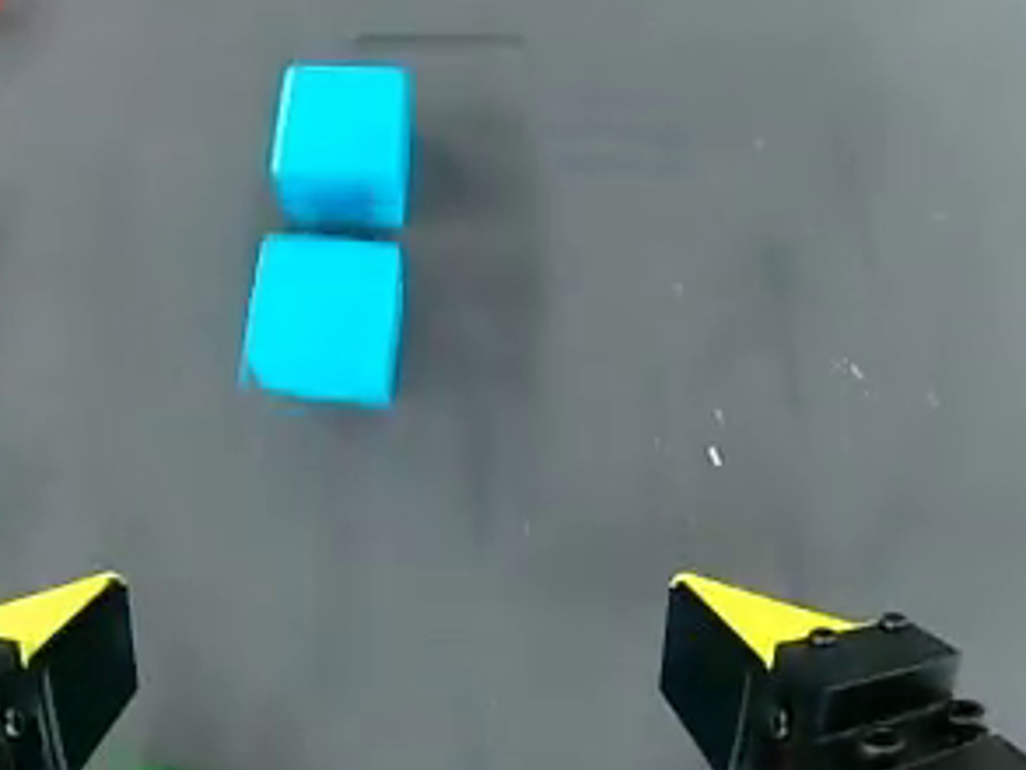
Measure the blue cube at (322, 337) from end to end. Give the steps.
True size: about 3.4 cm
Edges: (315, 401), (333, 241)
Apparent size = sqrt((333 - 315)^2 + (401 - 241)^2) = 161 px
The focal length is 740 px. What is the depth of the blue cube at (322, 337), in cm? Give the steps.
Depth = focal length * true size / apparent size = 740 * 3.4 / 161 = 15.6 cm
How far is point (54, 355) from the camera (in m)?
0.182
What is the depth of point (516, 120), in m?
0.199
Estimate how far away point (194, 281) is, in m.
0.187
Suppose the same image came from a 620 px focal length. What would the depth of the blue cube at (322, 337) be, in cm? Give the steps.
Depth = focal length * true size / apparent size = 620 * 3.4 / 161 = 13.1 cm
